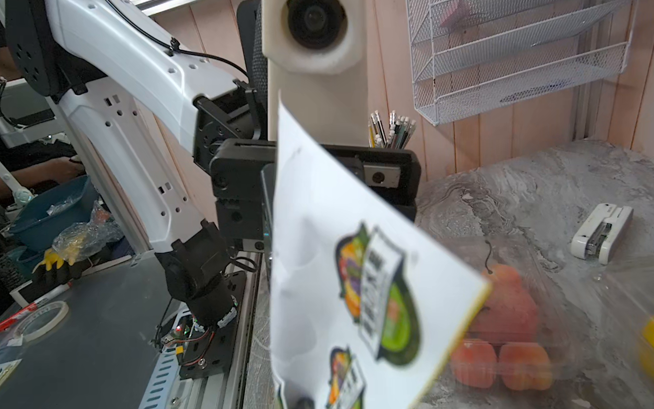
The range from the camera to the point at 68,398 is four hundred forty-nine millimetres.
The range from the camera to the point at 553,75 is six hundred seventeen millimetres.
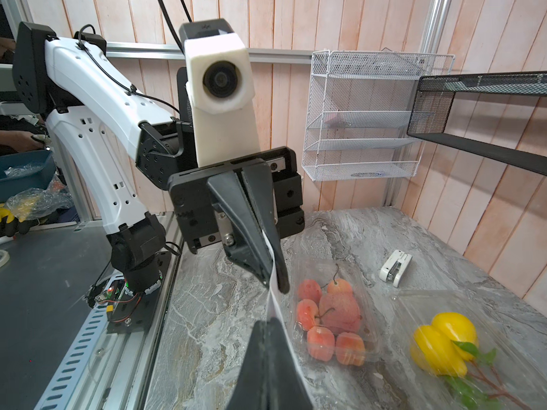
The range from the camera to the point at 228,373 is three hundred forty-four millimetres.
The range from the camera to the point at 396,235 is six hundred seventy-one millimetres.
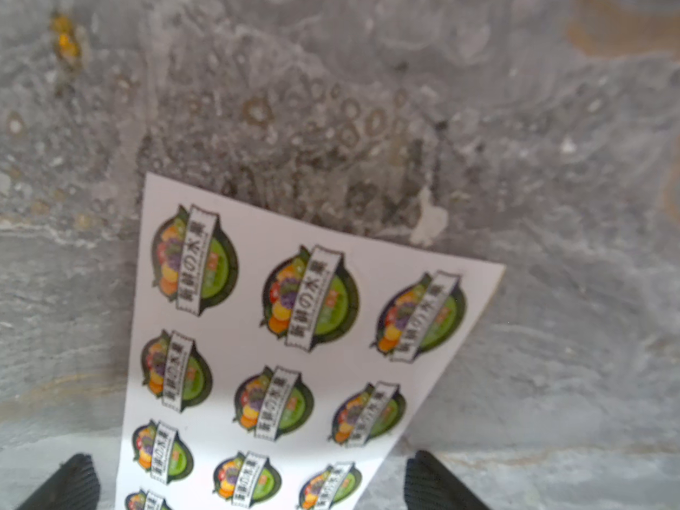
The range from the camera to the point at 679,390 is one hundred six millimetres.
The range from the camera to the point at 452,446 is one hundred eight millimetres.
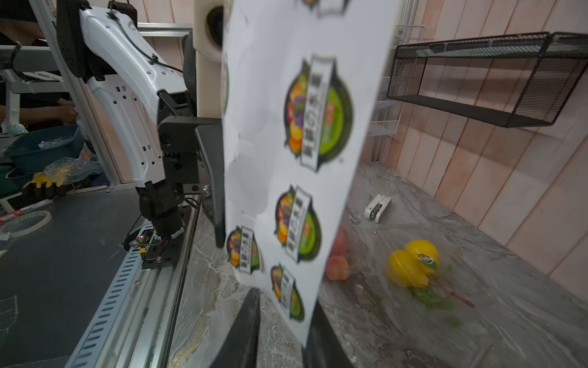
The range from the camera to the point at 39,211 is five hundred ninety-one millimetres.
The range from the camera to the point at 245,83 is sixty-seven millimetres.
